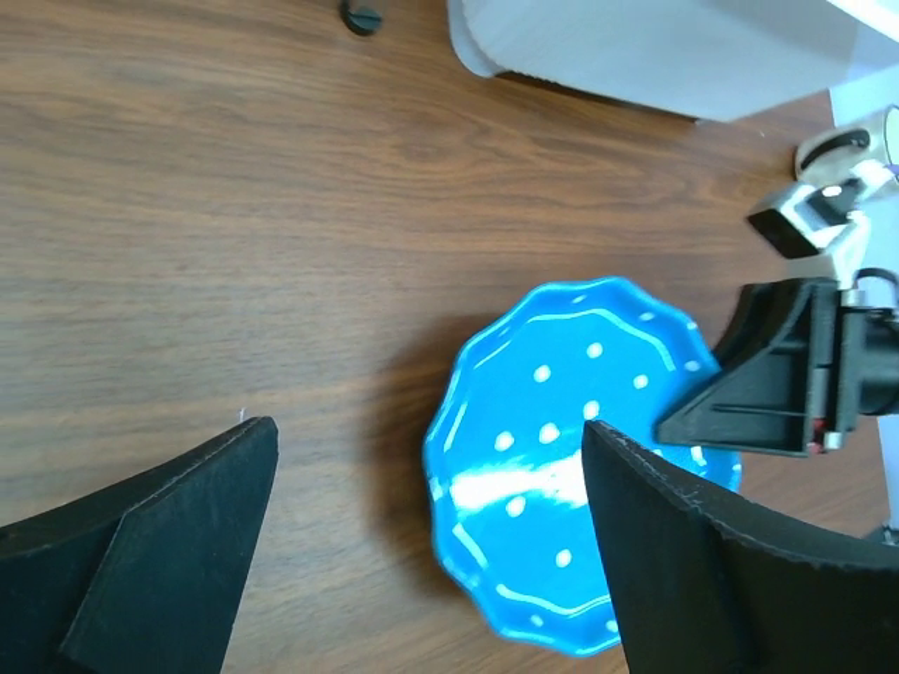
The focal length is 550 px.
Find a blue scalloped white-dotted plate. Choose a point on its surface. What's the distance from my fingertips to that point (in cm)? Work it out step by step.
Where the fingertips would meet: at (428, 432), depth ≈ 14.8 cm
Blue scalloped white-dotted plate: at (597, 350), depth ≈ 30.9 cm
Forward = object depth - fingertip depth = 30.9 - 14.8 = 16.1 cm
Right of the fingertips ≈ 8.7 cm
Down from the fingertips ≈ -1.9 cm
Distance = √(forward² + right² + down²) = √(16.1² + 8.7² + (-1.9)²) = 18.4 cm
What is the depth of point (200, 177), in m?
0.249
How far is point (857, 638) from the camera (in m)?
0.054
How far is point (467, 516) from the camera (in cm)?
27.1
